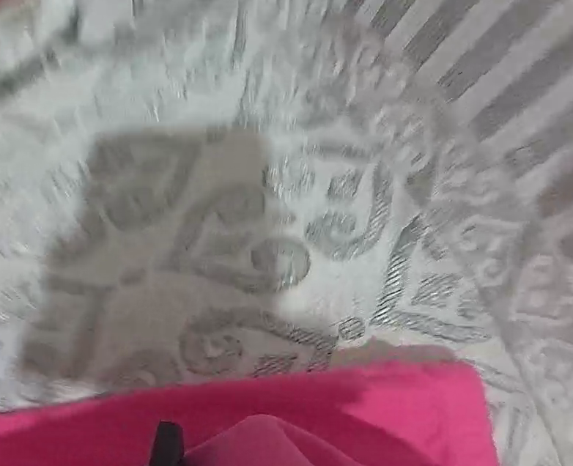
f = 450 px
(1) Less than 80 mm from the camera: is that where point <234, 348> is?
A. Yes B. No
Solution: B
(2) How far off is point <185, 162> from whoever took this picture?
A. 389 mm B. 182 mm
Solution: B
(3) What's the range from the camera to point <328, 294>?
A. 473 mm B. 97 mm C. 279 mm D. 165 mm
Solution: D
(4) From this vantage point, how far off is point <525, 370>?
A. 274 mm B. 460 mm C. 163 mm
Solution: C
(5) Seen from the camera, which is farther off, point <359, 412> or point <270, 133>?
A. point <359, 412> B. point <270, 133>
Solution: B
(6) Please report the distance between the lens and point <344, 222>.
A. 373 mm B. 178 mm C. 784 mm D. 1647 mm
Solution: B
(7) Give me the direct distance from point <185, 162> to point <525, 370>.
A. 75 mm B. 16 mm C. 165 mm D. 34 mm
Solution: C
